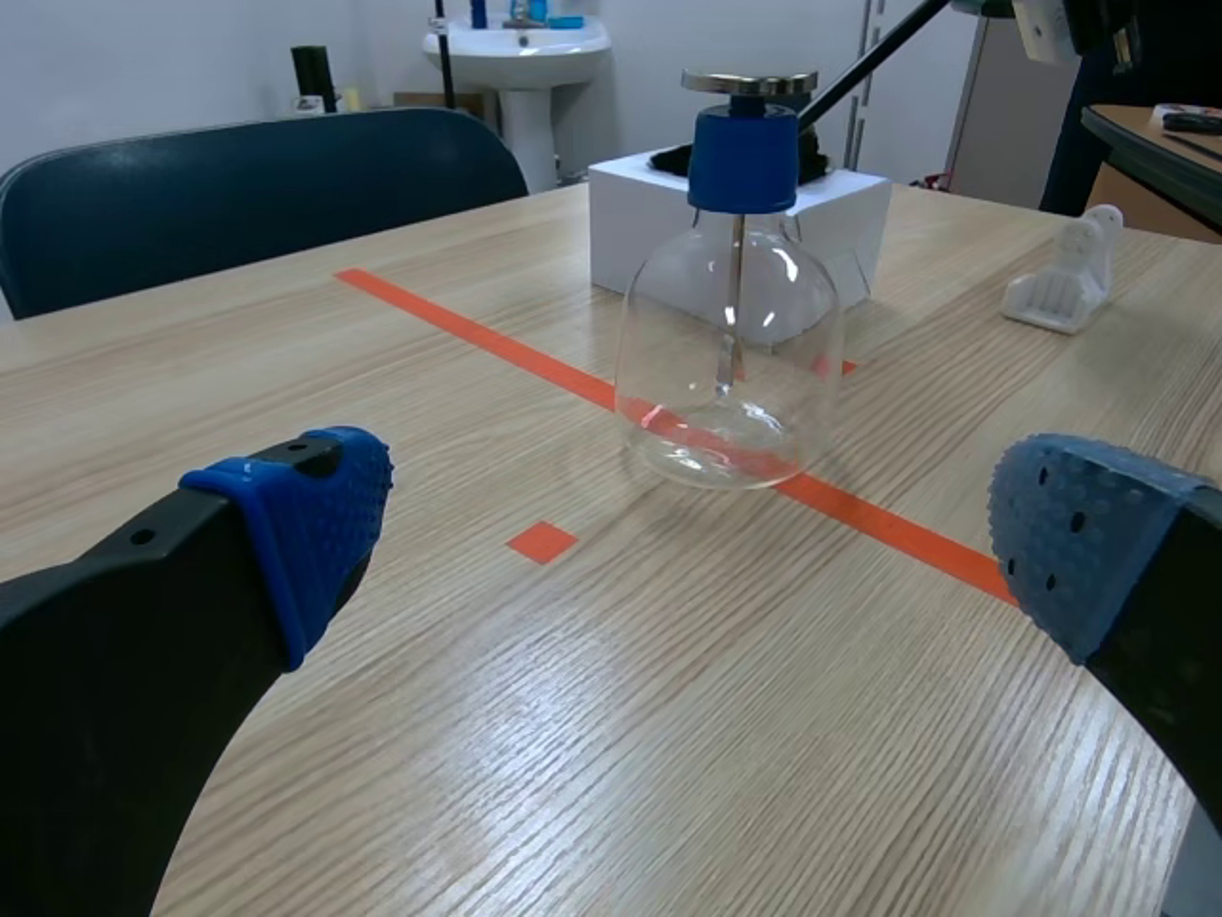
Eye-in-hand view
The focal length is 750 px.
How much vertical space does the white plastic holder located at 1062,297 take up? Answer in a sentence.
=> In this pose, the height of the white plastic holder located at 1062,297 is 5.9 cm.
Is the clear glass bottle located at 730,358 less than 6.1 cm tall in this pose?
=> No.
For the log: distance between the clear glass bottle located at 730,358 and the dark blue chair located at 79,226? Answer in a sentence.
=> distance from the clear glass bottle located at 730,358 to the dark blue chair located at 79,226 is roughly 49.3 cm
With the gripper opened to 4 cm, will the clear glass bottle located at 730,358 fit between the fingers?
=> No.
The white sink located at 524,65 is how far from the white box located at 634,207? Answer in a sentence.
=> The direct distance between the white box located at 634,207 and the white sink located at 524,65 works out to 207.4 cm.
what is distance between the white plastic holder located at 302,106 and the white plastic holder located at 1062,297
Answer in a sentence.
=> Measured point to point, the white plastic holder located at 302,106 and the white plastic holder located at 1062,297 are 177.9 cm apart.
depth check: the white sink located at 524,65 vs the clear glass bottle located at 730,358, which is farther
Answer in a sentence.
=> As for the white sink located at 524,65 and the clear glass bottle located at 730,358, the farther away is the white sink.
